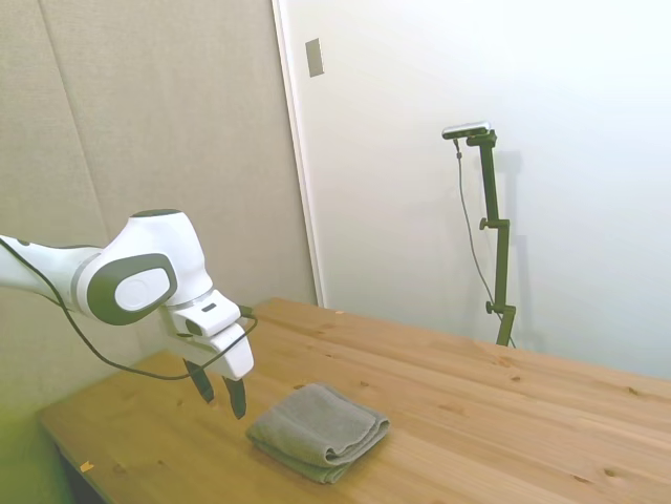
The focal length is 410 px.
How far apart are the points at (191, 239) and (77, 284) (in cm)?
15.0
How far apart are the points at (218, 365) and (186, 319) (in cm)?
8.8
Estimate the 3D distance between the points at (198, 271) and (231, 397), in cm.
20.8
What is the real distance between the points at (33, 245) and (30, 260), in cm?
2.2
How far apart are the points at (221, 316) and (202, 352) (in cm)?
8.8
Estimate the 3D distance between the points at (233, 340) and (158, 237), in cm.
17.6
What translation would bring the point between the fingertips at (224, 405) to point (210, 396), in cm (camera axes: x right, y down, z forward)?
-3.2, -0.8, 2.3
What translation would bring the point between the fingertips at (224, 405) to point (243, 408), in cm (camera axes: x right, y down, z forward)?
3.9, -0.6, -3.0
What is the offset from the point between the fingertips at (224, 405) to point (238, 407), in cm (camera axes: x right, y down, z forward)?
3.3, -1.2, -4.1
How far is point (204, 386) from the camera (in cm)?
71.4
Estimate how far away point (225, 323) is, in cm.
58.6
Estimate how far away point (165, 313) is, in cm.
60.0
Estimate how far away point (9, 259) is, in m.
0.508
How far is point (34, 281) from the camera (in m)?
0.535
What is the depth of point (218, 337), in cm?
58.0
